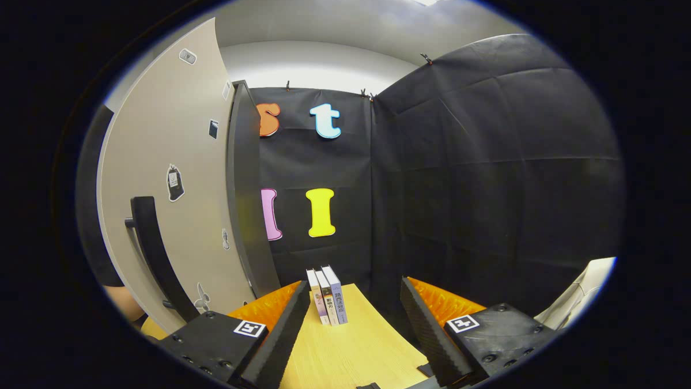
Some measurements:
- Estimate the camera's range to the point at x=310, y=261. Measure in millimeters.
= 1002
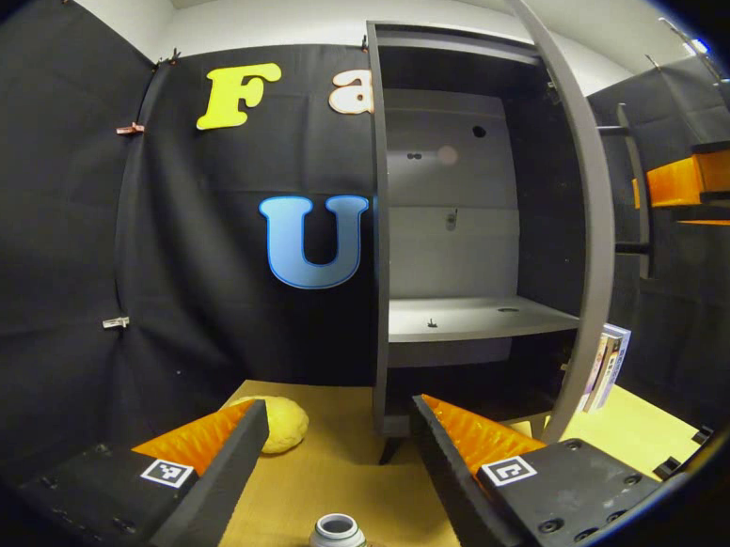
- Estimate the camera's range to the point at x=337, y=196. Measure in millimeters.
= 843
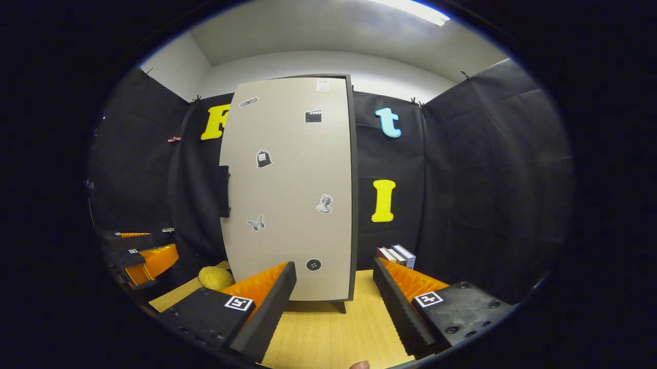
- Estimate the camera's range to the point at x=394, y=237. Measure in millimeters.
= 1015
